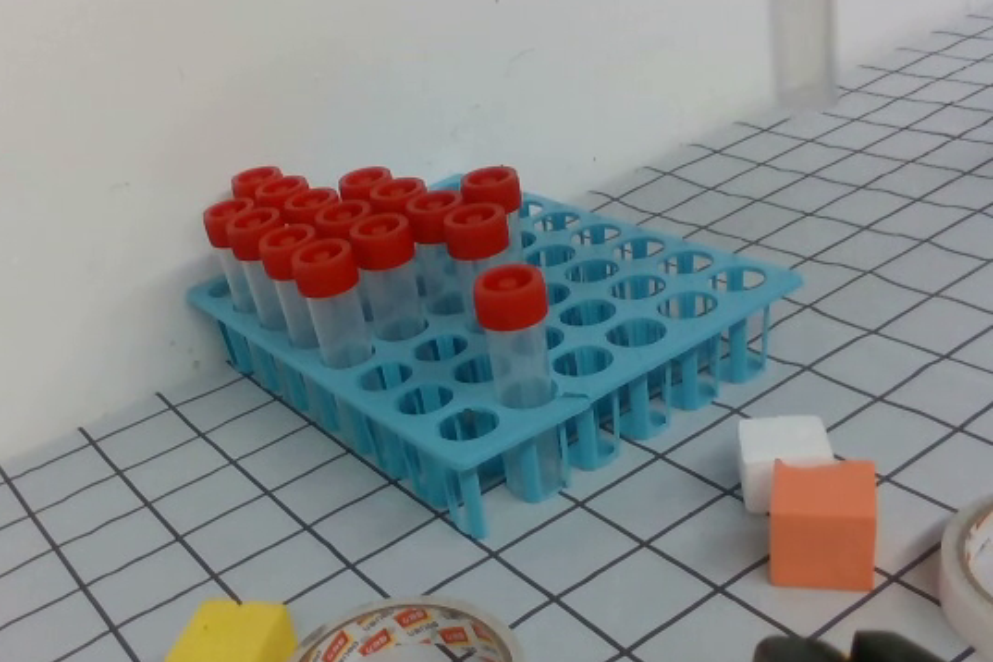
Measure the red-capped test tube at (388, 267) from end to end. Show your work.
Physical size ≈ 6.0 cm
Edges: (375, 215), (406, 337)
Size in pixels = √((406 − 375)² + (337 − 215)²) = 126 px
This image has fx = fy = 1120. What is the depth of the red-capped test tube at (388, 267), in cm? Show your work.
Distance from the camera = focal length × physical size ÷ size in pixels = 1120 × 6.0 ÷ 126 = 53.3 cm
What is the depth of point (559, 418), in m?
0.472
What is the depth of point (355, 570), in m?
0.486
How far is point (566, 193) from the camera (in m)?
0.782
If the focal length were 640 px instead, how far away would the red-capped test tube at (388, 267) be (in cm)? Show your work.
Distance from the camera = focal length × physical size ÷ size in pixels = 640 × 6.0 ÷ 126 = 30.5 cm
